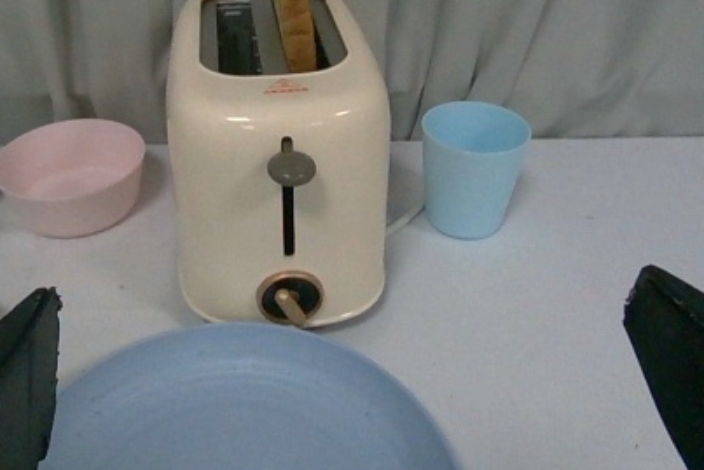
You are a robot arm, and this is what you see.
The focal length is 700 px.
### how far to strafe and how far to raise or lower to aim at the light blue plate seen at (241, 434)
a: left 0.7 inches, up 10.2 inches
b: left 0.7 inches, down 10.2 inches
b: left 0.7 inches, down 10.2 inches

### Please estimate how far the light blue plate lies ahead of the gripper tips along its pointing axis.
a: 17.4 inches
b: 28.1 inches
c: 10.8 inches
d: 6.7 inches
d: 6.7 inches

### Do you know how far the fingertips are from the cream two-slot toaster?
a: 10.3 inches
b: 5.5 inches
a: 10.3 inches

